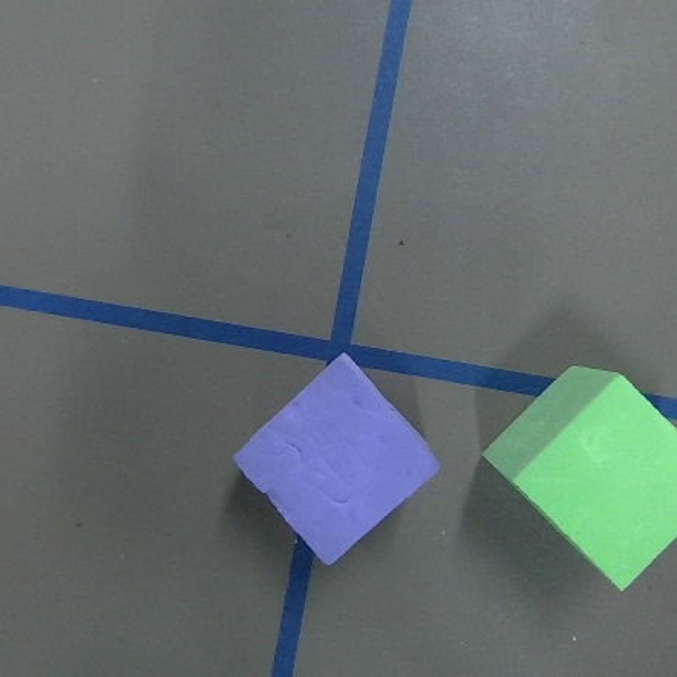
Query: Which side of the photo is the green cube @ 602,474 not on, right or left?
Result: Left.
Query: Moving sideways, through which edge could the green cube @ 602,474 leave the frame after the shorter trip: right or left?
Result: Right.
